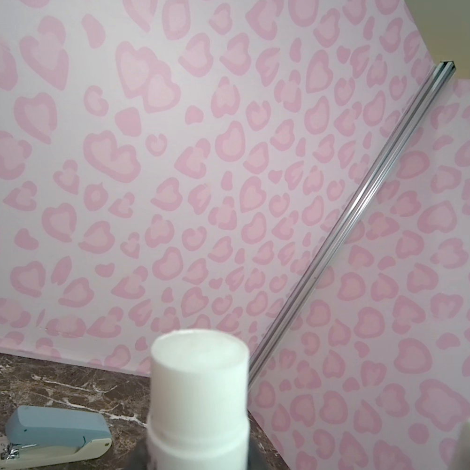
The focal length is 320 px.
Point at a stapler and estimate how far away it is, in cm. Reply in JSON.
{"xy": [51, 435], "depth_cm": 40.3}
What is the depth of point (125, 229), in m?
0.60
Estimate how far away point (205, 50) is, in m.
0.55
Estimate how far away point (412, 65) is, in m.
0.76
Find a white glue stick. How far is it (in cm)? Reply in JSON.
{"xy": [198, 424], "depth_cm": 6.7}
